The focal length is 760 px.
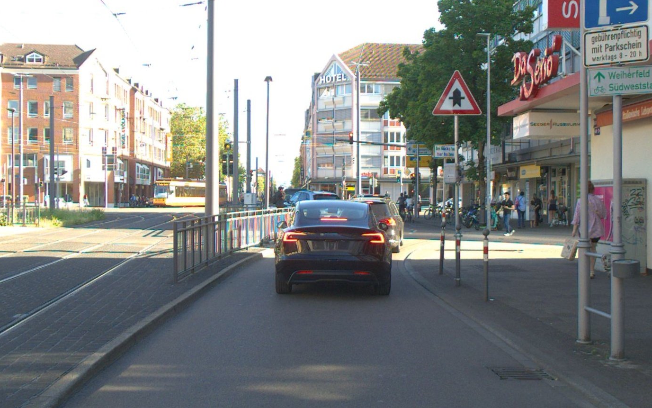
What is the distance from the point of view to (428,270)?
15.7m

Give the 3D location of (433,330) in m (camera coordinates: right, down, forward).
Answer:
(1.24, 1.39, 8.87)

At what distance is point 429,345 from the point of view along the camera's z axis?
811 cm

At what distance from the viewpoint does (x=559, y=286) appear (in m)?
12.6

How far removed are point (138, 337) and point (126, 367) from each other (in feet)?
3.12

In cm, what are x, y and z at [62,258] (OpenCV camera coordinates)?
(-596, 118, 1726)

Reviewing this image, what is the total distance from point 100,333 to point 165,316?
1.38 m

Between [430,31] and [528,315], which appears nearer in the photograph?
[528,315]

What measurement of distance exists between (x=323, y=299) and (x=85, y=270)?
5402 millimetres

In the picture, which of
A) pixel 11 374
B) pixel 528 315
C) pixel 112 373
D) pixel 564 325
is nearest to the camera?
pixel 11 374

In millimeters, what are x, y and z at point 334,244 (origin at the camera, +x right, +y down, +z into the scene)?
(126, 573, 11342)

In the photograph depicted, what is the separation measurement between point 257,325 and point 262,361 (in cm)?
204

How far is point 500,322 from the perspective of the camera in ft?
30.2

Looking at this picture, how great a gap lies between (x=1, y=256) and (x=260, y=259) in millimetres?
5988

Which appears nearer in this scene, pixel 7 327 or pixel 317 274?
pixel 7 327

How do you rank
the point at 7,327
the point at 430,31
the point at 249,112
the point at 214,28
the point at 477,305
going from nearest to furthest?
the point at 7,327
the point at 477,305
the point at 214,28
the point at 430,31
the point at 249,112

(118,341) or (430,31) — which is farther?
(430,31)

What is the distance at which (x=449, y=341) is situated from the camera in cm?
818

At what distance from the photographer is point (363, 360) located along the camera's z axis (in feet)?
24.1

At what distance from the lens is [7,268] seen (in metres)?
14.6

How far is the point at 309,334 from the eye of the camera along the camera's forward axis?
8613 mm

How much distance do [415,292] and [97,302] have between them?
16.4ft

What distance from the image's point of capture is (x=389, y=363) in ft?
23.6
